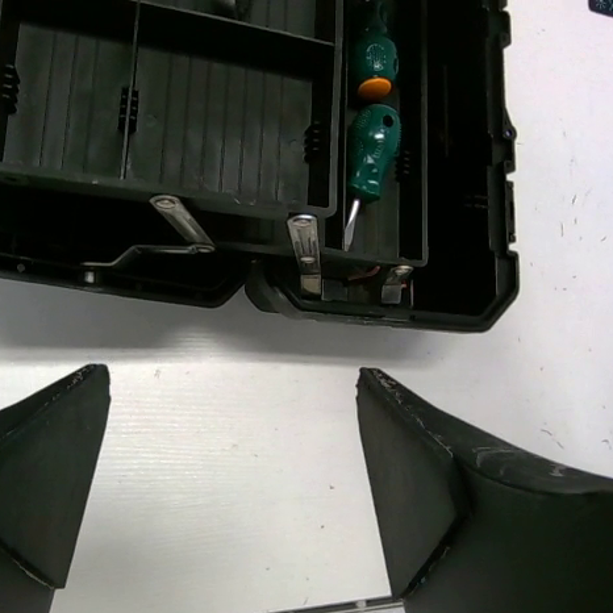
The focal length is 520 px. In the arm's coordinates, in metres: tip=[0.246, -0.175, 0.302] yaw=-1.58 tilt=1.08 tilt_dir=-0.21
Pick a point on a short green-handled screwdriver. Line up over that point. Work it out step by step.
Short green-handled screwdriver: pixel (374, 65)
Spot straight below the gripper: (119, 394)
Gap right in the picture ≈ 0.127 m
Gap up in the picture ≈ 0.203 m
Picture right, in the arm's axes = (cos(yaw), sin(yaw)) = (cos(-1.58), sin(-1.58)) = (-0.009, -1.000)
Picture up, in the arm's axes = (-sin(yaw), cos(yaw)) = (1.000, -0.009)
Move = gap right × picture right + gap up × picture up = 0.127 × (-0.009, -1.000) + 0.203 × (1.000, -0.009) = (0.202, -0.129) m
New position = tip + move = (0.246, -0.175) + (0.202, -0.129) = (0.448, -0.304) m
Distance to move = √(0.202² + (-0.129)²) = 0.240 m
Lined up before moving (within 0.02 m)? 0.240 ≥ 0.02, so no
